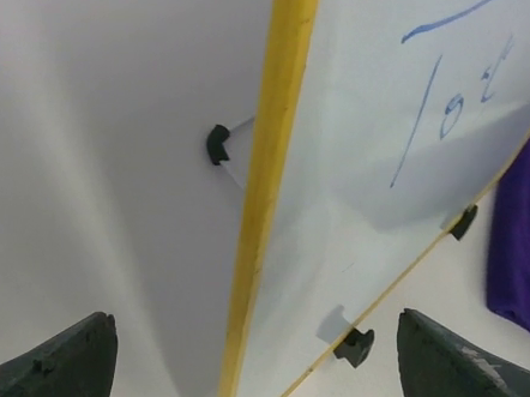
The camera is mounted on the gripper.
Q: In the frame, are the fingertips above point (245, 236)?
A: No.
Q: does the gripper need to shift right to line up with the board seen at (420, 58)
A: Yes.
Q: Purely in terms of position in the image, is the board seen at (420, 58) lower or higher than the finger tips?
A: Higher.
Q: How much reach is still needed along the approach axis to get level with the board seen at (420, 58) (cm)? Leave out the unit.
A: 4.8
